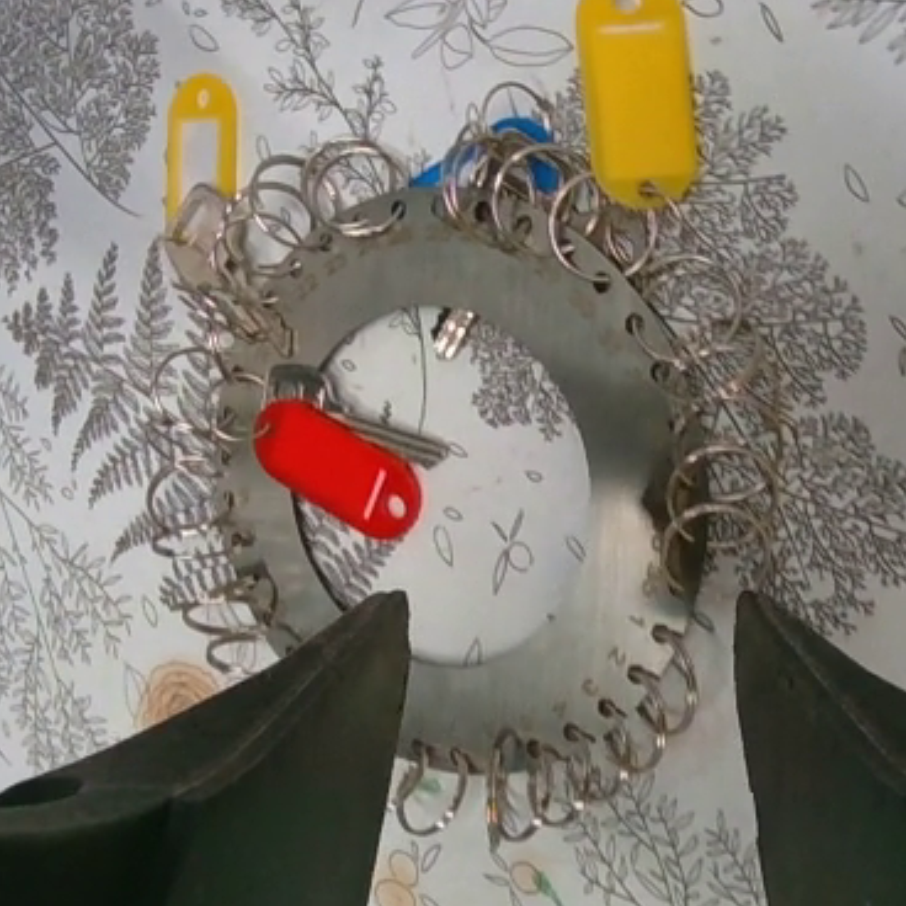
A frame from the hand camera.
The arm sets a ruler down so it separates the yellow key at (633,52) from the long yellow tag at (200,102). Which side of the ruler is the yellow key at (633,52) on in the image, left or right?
Right
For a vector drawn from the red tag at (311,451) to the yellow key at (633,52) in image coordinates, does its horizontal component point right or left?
Right
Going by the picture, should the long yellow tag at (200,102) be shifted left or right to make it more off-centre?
Left
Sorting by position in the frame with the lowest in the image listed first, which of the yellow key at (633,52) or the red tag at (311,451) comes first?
The red tag
